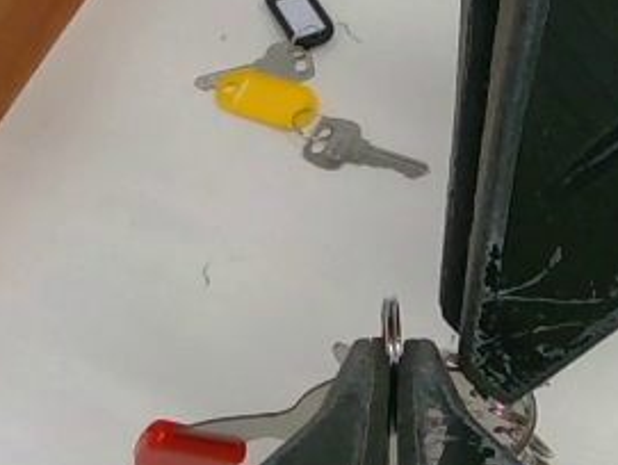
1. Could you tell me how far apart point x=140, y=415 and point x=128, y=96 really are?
I'd say 152 millimetres.
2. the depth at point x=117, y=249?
I'd say 363 millimetres.
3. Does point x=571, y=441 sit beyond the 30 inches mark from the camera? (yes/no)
no
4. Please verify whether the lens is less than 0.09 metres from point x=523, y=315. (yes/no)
no
